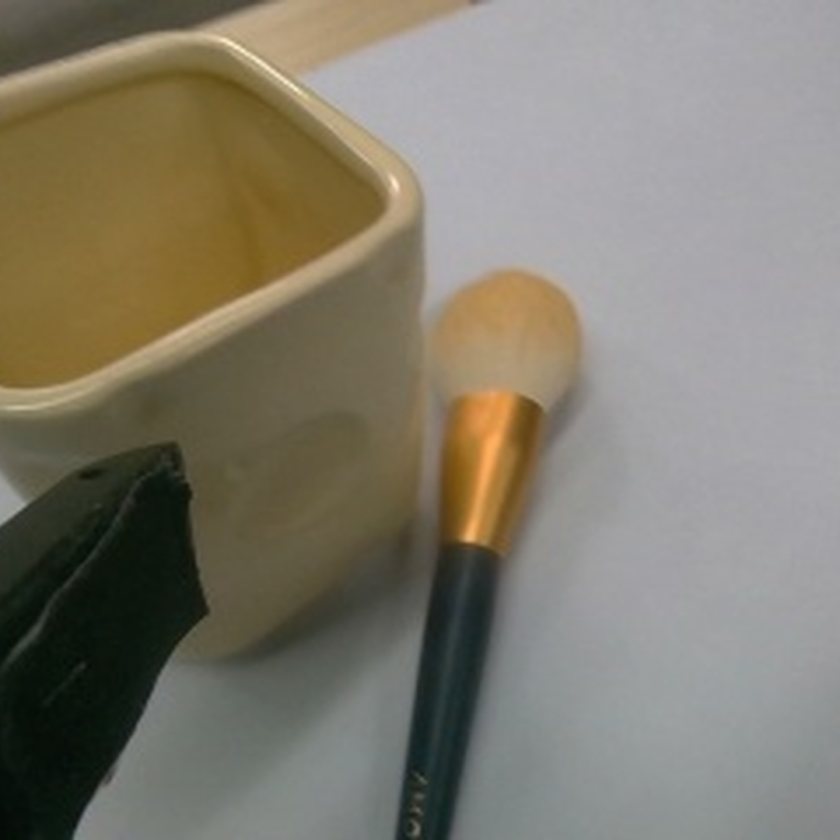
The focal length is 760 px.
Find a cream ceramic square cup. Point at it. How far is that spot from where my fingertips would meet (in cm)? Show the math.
Where the fingertips would meet: pixel (534, 470), depth ≈ 11.4 cm
Cream ceramic square cup: pixel (127, 229), depth ≈ 17.4 cm
Ahead = object depth − fingertip depth = 17.4 − 11.4 = 6.0 cm
Right of the fingertips ≈ -8.8 cm
Down from the fingertips ≈ -5.2 cm
Straight-line distance = √(ahead² + right² + down²) = √(6.0² + (-8.8)² + (-5.2)²) = 11.9 cm
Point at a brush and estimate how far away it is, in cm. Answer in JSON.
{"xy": [509, 337], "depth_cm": 22.2}
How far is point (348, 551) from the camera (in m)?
0.190
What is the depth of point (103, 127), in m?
0.158
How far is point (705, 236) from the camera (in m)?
0.296
